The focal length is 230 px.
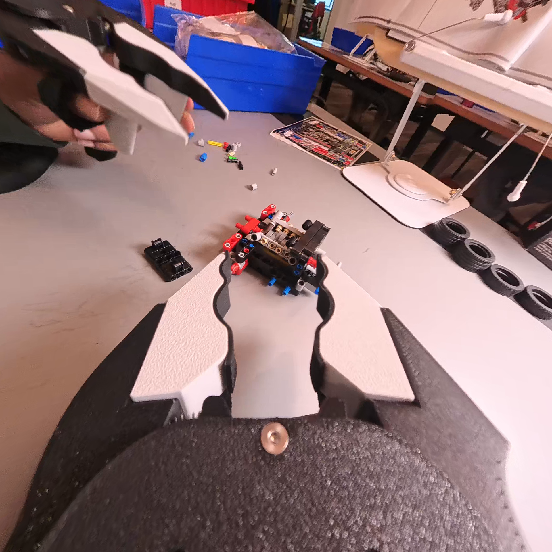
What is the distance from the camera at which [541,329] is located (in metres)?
0.266

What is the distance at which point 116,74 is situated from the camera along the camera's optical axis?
0.150 meters

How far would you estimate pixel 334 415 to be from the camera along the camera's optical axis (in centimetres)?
5.7

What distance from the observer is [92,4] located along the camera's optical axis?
17.3cm

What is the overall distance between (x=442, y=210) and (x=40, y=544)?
0.503 meters

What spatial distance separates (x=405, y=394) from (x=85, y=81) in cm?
23.0

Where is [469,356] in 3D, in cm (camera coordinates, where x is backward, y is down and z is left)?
(-21.9, 7.7, -18.3)

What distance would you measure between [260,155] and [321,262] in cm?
32.4

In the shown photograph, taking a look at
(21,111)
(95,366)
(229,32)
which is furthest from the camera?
(229,32)

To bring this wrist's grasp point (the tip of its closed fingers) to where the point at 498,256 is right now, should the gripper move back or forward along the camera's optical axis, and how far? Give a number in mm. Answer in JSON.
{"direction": "forward", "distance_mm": 196}

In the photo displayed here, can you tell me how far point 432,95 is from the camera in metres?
1.364

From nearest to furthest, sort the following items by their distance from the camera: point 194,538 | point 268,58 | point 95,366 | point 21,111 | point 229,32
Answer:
point 194,538 < point 95,366 < point 21,111 < point 268,58 < point 229,32

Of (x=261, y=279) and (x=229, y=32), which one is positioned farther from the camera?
(x=229, y=32)

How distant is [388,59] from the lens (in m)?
0.329

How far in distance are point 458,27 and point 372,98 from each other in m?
1.609

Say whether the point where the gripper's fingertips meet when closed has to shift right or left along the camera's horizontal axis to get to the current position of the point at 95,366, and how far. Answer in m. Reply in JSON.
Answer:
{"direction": "left", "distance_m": 0.116}

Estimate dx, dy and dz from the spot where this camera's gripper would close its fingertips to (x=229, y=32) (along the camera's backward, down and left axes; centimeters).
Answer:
(-31.0, -47.3, 9.3)

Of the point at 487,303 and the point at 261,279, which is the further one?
the point at 487,303

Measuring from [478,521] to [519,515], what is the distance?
0.199 metres

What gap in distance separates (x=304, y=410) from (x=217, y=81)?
52.5 cm

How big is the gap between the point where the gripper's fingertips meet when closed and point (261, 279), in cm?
7.3

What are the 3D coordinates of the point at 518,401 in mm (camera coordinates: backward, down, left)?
(-201, 109, -211)

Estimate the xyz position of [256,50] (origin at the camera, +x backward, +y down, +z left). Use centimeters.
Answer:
(-40.2, -39.2, 3.3)

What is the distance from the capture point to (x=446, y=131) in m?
1.309

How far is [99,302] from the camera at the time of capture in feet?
0.573

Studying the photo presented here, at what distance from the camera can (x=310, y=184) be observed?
14.03 inches

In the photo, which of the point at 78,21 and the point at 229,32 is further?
the point at 229,32
